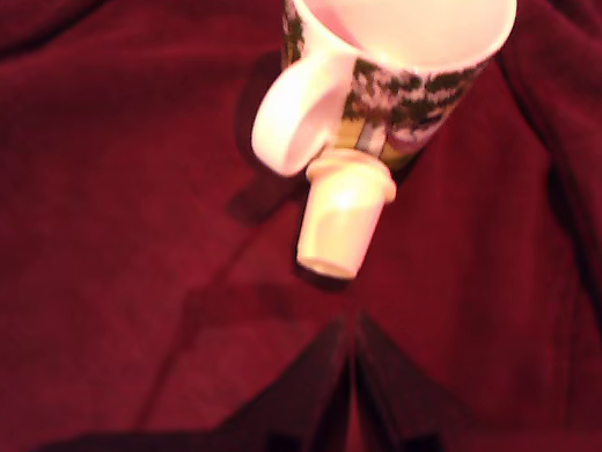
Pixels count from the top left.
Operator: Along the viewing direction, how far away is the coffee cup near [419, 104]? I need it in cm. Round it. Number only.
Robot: 18
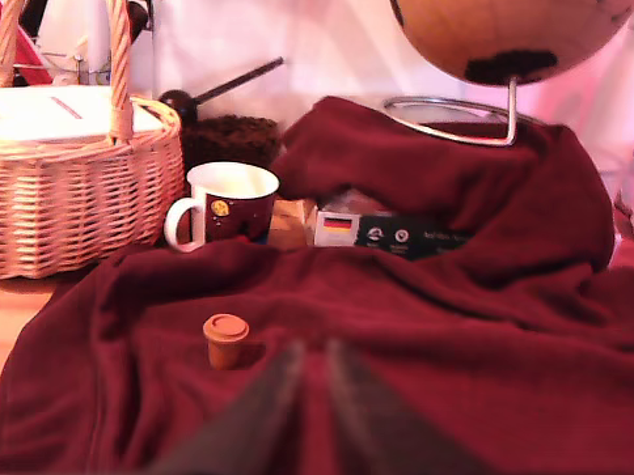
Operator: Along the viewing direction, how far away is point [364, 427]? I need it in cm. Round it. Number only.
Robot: 9
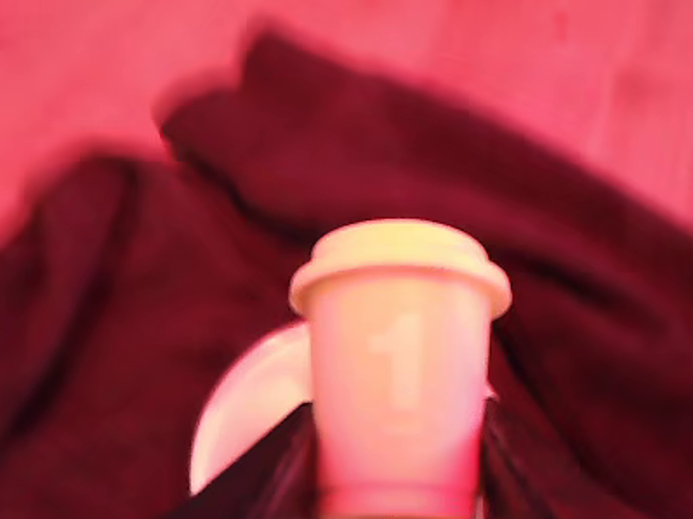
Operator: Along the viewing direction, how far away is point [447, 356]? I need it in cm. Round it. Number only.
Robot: 12
